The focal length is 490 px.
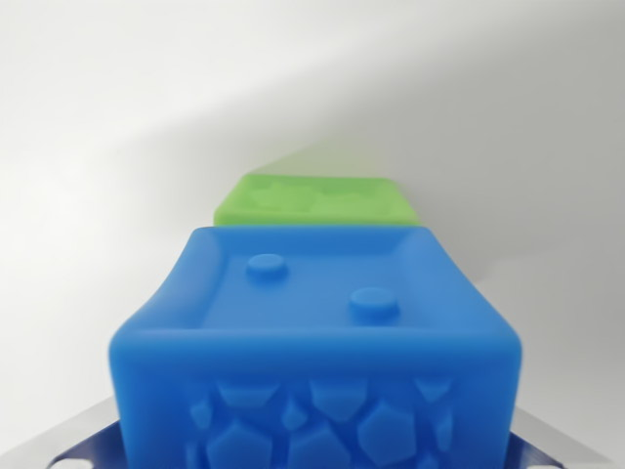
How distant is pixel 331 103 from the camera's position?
165 millimetres

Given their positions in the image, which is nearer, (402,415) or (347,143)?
(402,415)

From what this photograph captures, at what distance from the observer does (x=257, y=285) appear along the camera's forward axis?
0.085 m

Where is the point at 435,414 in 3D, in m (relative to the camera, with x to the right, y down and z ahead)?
(0.016, 0.026, 0.071)

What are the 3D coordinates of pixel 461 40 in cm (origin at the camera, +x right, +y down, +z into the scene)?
(4.5, -6.3, 15.9)

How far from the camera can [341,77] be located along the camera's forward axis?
16.3cm

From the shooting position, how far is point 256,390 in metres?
0.068

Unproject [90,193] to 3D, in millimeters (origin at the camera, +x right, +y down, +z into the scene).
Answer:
(-81, -15, 175)

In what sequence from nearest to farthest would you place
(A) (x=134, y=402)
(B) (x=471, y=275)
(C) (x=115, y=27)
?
(A) (x=134, y=402) < (C) (x=115, y=27) < (B) (x=471, y=275)

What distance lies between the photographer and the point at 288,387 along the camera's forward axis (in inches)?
2.69

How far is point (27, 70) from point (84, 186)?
4.1cm

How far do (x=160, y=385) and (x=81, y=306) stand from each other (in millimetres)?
138

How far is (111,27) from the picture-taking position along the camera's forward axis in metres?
0.159

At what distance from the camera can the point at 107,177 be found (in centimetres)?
17.3

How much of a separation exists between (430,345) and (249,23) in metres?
0.128

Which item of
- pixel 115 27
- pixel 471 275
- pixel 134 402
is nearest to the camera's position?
pixel 134 402

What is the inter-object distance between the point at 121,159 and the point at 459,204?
0.119 m

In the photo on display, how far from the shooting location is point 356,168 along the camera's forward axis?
17.1cm

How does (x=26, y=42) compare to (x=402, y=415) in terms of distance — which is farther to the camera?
(x=26, y=42)

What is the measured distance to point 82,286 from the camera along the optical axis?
0.186 metres

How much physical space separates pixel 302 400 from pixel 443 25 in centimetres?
13.3
